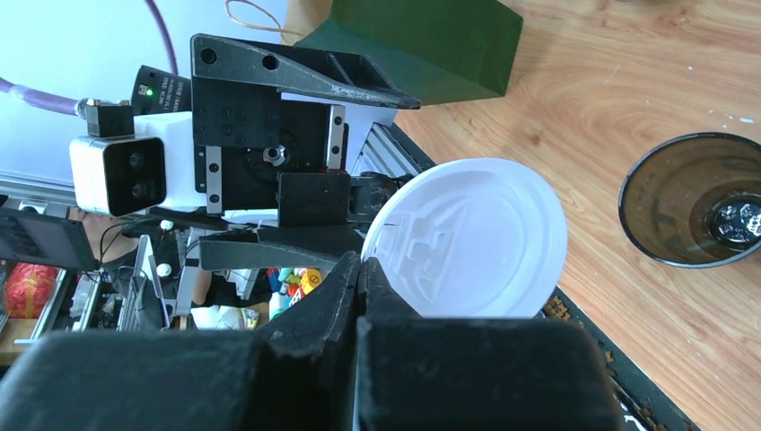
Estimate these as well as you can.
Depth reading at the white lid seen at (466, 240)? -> roughly 17 cm
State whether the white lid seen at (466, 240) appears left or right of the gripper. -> right
